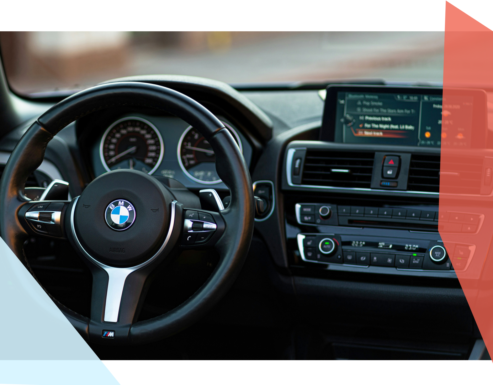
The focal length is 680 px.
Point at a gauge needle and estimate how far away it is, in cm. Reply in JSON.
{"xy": [122, 154], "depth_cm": 106.4}
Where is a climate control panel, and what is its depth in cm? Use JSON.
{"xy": [379, 252], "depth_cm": 98.9}
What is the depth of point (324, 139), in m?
1.031
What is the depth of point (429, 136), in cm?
100.3
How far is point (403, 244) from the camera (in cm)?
98.6
